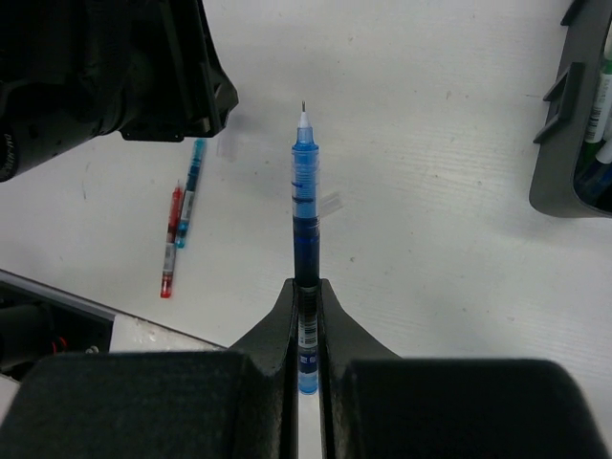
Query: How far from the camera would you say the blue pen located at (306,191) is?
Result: About 12.4 centimetres from the camera.
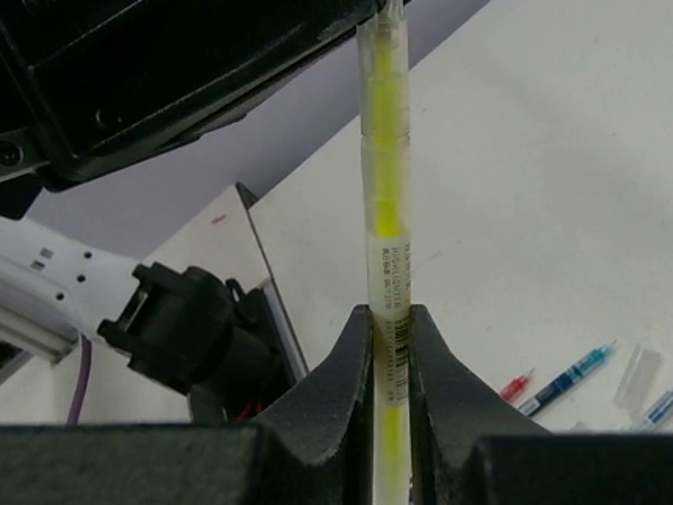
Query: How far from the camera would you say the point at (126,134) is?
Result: About 13.9 centimetres from the camera.
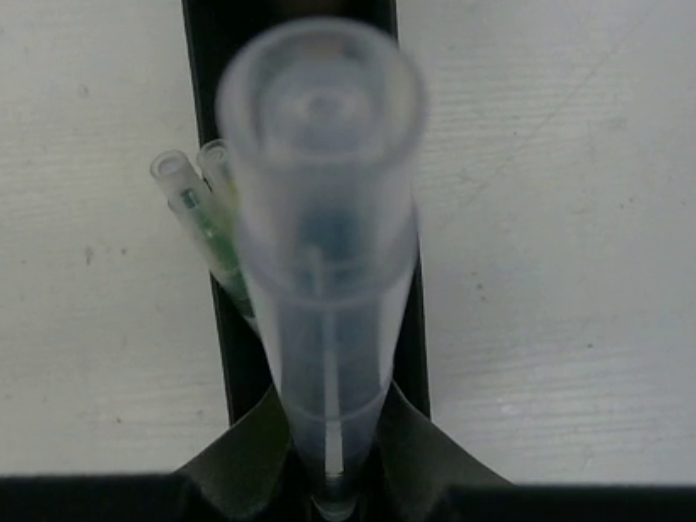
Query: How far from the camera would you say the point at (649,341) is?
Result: About 25.9 centimetres from the camera.
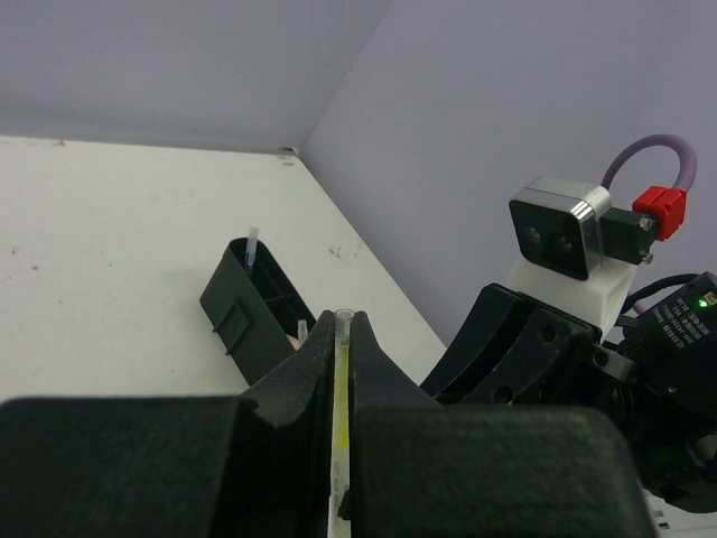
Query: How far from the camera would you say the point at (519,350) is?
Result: About 19.4 centimetres from the camera.
